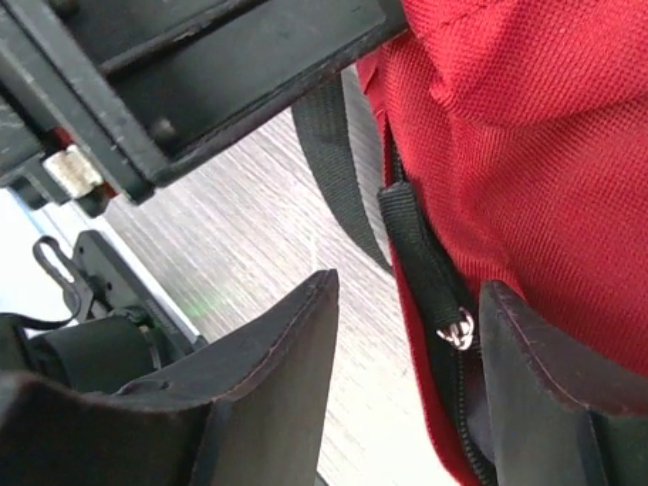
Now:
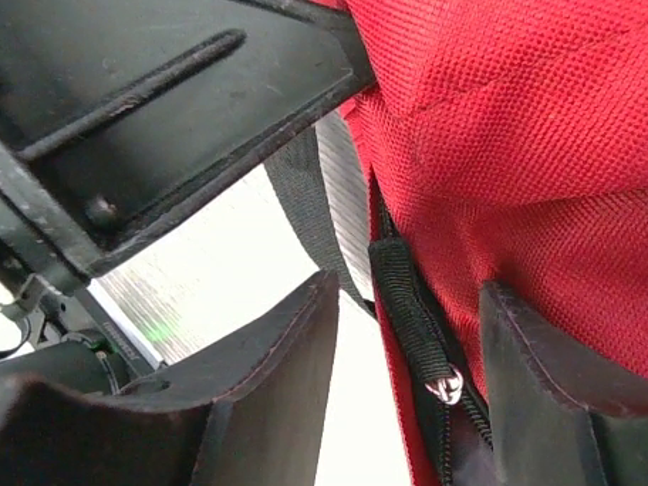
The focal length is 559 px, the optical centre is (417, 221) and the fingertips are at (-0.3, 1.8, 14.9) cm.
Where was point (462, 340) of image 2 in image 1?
[471, 279]
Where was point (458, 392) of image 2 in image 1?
[469, 337]
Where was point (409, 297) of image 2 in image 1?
[418, 242]
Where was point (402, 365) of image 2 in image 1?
[415, 313]
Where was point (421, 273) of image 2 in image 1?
[428, 216]
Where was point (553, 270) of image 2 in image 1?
[561, 193]
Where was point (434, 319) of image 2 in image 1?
[442, 262]
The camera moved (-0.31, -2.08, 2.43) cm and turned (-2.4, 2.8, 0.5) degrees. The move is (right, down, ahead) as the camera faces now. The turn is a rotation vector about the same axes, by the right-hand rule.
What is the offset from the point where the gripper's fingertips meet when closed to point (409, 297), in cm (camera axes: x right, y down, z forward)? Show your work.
Match in image 1: (418, 242)
Lens distortion: small
Corrected for the turn = (418, 242) rotated by (2.4, -2.8, -0.5) degrees = (391, 219)
Shift in y = 219 - 297 = -78 px
Pixels from centre = 219 - 221 = -2 px
Depth = (focal length * move down - pixels from centre * move ahead) / shift = (559 * (-2.08) - (-2) * 2.43) / (-78) = (-1162.72 - (-4.86)) / (-78) = -1157.86 / (-78) = 14.8 cm
Right of the camera = (x - centre x) * depth / focal length = (409 - 417) * 14.8 / 559 = -0.2 cm
Down from the camera = (y - centre y) * depth / focal length = (297 - 221) * 14.8 / 559 = 2.0 cm
Offset = (right, down, depth) - fingertips = (-0.2, 2.0, 14.8) - (-0.3, 1.8, 14.9) = (0.1, 0.2, -0.1) cm
Would the fingertips close on that exact spot? yes
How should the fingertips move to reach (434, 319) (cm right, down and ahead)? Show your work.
Match in image 1: (442, 262)
Lens distortion: small
Corrected for the turn = (442, 262) rotated by (2.4, -2.8, -0.5) degrees = (415, 238)
Shift in y = 238 - 319 = -81 px
Pixels from centre = 238 - 221 = 17 px
Depth = (focal length * move down - pixels from centre * move ahead) / shift = (559 * (-2.08) - 17 * 2.43) / (-81) = (-1162.72 - 41.31) / (-81) = -1204.03 / (-81) = 14.9 cm
Right of the camera = (x - centre x) * depth / focal length = (434 - 417) * 14.9 / 559 = 0.5 cm
Down from the camera = (y - centre y) * depth / focal length = (319 - 221) * 14.9 / 559 = 2.6 cm
Offset = (right, down, depth) - fingertips = (0.5, 2.6, 14.9) - (-0.3, 1.8, 14.9) = (0.8, 0.8, 0.0) cm
Would the fingertips close on that exact spot? yes
